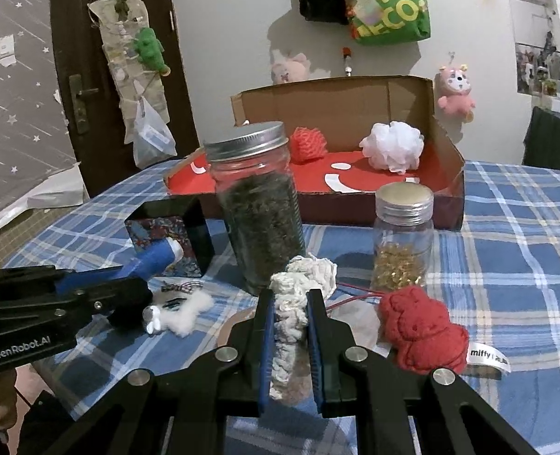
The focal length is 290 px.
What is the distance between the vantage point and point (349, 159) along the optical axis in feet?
1.542

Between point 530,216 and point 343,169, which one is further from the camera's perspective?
point 343,169

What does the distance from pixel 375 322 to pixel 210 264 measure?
0.168 meters

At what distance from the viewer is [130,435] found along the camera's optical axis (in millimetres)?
42

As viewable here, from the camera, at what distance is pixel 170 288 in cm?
22.8

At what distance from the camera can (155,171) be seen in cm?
64.5

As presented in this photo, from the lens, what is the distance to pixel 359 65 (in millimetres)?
1109

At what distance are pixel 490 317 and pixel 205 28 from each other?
1.688 m

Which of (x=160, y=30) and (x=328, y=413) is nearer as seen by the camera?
(x=328, y=413)

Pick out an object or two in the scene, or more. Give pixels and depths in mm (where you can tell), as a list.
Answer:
- cream knitted toy (291, 314): 106 mm
- red knitted toy (420, 333): 135 mm
- red puff (309, 143): 452 mm
- cardboard box (444, 152)
- white puff (393, 146): 371 mm

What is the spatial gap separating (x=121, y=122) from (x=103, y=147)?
0.519ft

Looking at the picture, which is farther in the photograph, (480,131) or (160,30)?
(160,30)

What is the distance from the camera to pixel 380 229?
184 mm

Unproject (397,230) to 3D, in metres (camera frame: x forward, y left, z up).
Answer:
(0.172, -0.075, -0.002)

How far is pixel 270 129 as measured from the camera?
167 millimetres

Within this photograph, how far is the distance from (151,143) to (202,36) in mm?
713

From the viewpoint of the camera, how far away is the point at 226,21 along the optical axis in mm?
1197

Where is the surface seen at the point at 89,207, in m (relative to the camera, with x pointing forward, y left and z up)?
(0.501, 0.400, 0.041)
